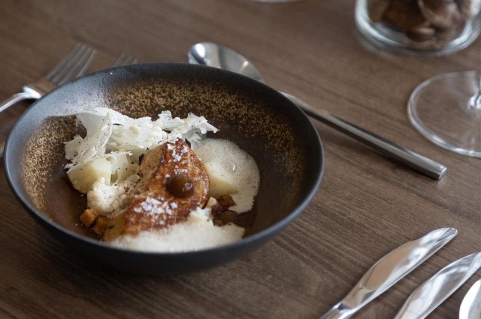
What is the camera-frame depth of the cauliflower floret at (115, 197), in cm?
48.5
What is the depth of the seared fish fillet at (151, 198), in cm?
48.0
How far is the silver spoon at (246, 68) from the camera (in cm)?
56.9
